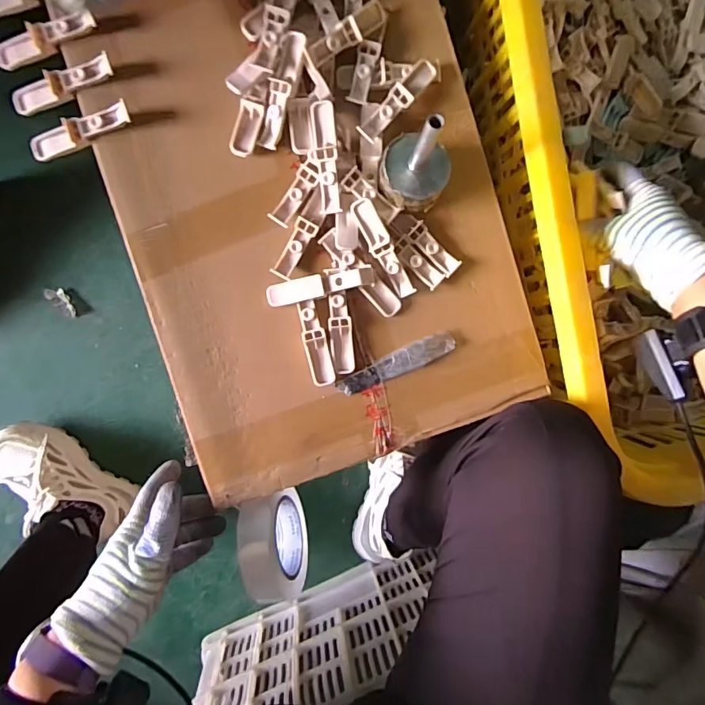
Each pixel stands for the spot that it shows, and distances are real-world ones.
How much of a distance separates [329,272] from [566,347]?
0.744 feet

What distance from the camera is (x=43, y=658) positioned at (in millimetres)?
350

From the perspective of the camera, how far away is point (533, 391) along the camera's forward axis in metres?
0.473

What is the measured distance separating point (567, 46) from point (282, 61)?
0.344 metres

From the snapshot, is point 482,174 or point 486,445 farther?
point 482,174

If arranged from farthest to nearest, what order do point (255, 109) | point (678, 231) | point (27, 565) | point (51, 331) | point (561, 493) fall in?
point (51, 331) > point (27, 565) > point (255, 109) > point (678, 231) > point (561, 493)

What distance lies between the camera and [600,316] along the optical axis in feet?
1.773

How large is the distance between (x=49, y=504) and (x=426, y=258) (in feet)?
1.943

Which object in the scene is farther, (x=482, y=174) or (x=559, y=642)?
(x=482, y=174)

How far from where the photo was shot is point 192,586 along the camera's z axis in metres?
0.789

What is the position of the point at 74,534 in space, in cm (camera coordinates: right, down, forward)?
(-36.4, 23.8, 62.1)

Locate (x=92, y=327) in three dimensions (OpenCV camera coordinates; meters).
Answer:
(-0.408, -0.039, 0.743)

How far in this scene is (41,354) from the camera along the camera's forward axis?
726 millimetres

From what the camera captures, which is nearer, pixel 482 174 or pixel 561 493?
pixel 561 493

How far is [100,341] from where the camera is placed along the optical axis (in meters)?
0.748

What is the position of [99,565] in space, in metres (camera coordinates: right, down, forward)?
(-0.204, 0.171, 0.381)

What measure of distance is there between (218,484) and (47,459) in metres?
0.386

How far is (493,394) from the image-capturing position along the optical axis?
0.471 metres

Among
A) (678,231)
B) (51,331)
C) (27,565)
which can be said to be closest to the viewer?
(678,231)

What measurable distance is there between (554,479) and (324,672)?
43.9 centimetres

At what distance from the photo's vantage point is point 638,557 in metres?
0.741

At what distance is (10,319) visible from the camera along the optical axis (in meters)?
0.714

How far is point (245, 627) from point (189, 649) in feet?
0.318
